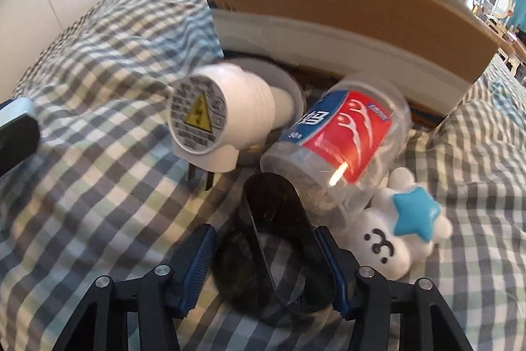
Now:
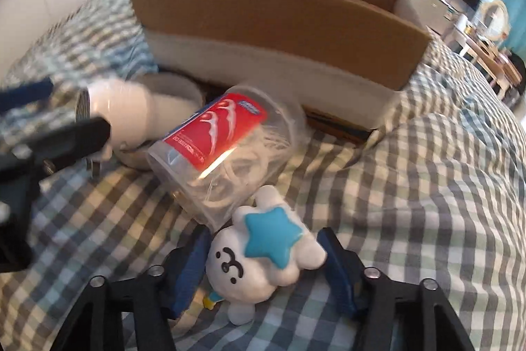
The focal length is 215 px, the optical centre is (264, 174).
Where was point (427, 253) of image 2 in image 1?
[499, 215]
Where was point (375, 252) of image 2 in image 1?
[467, 217]
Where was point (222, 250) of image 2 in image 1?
[371, 232]
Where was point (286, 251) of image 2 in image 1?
[431, 225]
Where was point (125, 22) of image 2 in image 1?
[167, 9]
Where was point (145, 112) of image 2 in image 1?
[268, 94]
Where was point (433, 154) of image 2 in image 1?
[485, 136]
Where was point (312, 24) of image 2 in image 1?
[417, 24]
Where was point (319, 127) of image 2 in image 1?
hidden
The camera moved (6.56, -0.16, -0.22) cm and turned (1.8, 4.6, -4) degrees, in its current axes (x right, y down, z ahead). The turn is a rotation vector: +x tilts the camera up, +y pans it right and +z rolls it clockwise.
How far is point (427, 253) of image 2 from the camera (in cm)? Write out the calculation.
Match in image 1: (499, 215)
Lens distortion: too large to triangulate
Depth ≈ 9.1 cm
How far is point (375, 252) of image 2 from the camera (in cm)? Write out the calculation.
Match in image 1: (467, 217)
Lens distortion: too large to triangulate
Depth ≈ 10.4 cm
